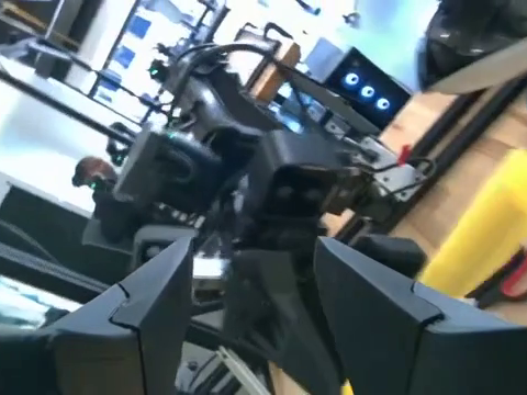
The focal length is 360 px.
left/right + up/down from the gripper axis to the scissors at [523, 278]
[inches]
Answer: Right 12.4in and down 6.5in.
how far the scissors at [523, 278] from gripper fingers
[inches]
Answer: 16.8in.
